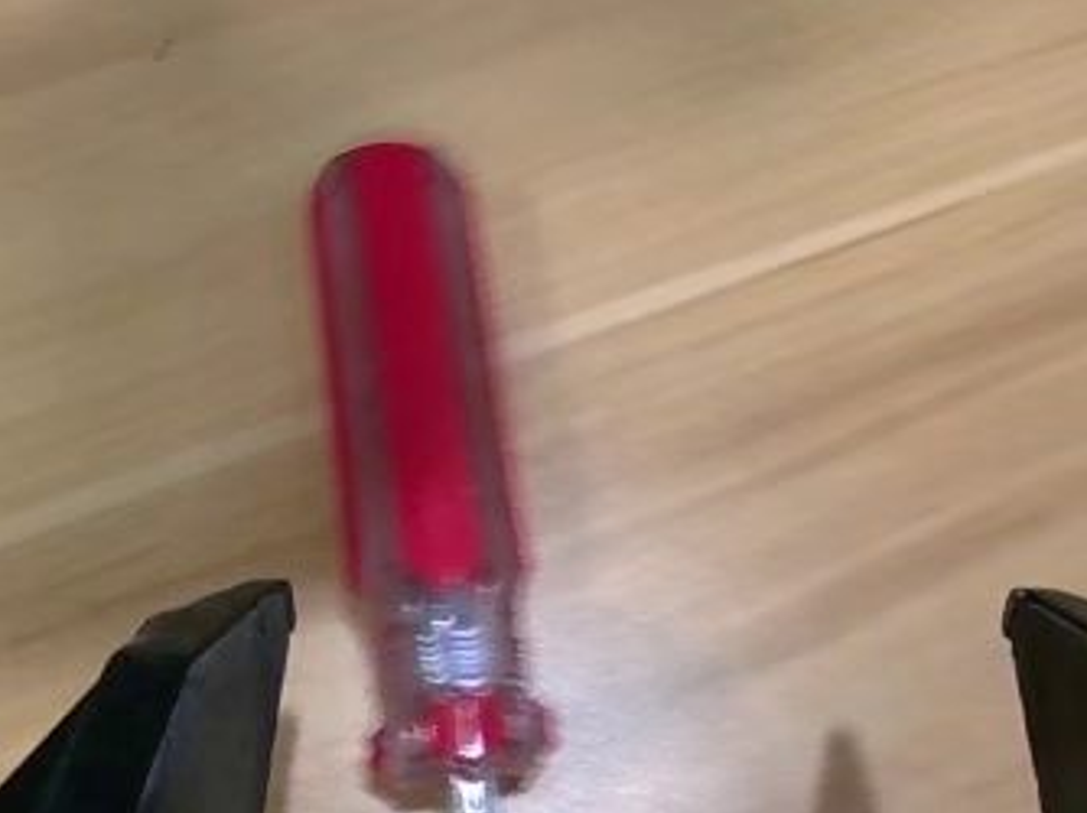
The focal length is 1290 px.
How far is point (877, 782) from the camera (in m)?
0.169
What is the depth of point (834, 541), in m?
0.178
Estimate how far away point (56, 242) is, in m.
0.185
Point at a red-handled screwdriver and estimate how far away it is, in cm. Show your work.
Pixel: (434, 560)
Edge pixels: (360, 604), (518, 584)
Span in the image = √((518 − 360)² + (604 − 584)²) = 159 px
Physical span ≈ 2.0 cm
Distance = focal length × physical span ÷ span in the image = 1290 × 2.0 ÷ 159 = 16.2 cm
